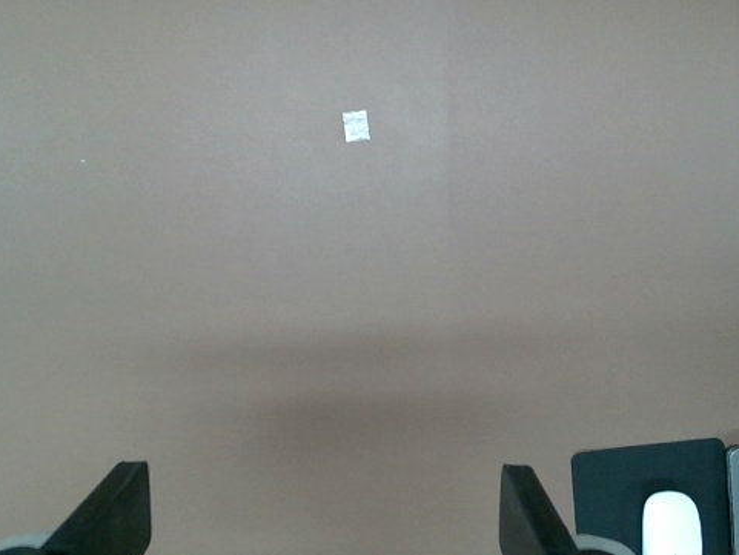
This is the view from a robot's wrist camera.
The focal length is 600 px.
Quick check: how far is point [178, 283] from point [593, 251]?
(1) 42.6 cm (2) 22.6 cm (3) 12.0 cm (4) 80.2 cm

1

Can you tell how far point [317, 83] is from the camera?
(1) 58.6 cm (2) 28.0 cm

1

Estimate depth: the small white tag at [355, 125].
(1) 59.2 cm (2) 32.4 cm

1

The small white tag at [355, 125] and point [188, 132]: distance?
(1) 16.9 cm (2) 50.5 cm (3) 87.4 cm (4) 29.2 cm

1

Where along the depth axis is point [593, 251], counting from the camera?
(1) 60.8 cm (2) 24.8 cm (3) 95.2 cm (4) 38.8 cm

1

